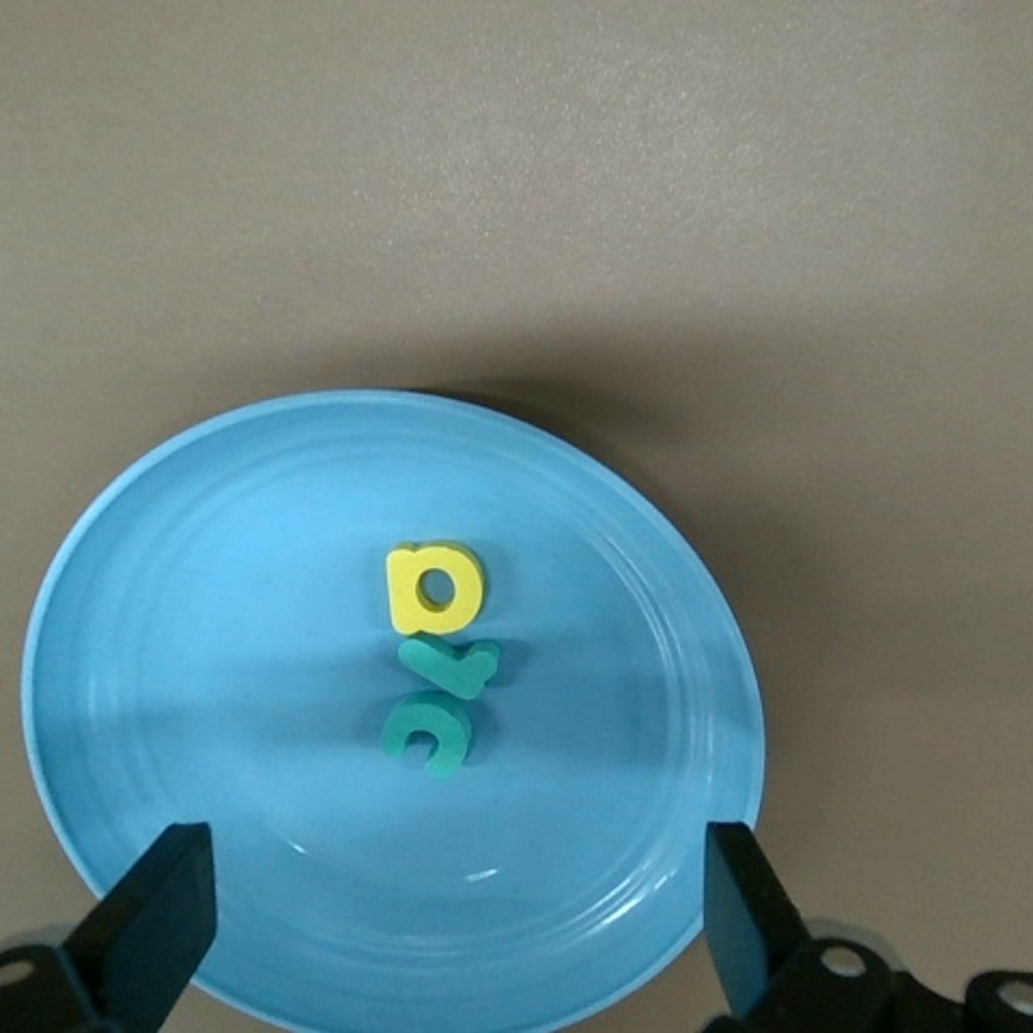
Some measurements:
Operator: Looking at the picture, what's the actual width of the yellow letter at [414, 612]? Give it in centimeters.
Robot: Approximately 2.5 centimeters.
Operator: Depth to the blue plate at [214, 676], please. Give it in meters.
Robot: It's about 0.237 meters away.
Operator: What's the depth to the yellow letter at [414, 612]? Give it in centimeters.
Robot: Looks like 22.0 centimeters.
